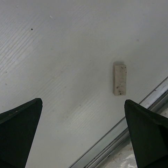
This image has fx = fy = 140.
Give your best guess for how wide the beige eraser located at x=120, y=79 is. Measure in cm. No need to be exact.
=> 2
How much length does the beige eraser located at x=120, y=79 have? Measure in cm. No need to be exact.
=> 6
I'd like the distance from the camera to the beige eraser located at x=120, y=79. Measure in cm. No need to be exact.
=> 24
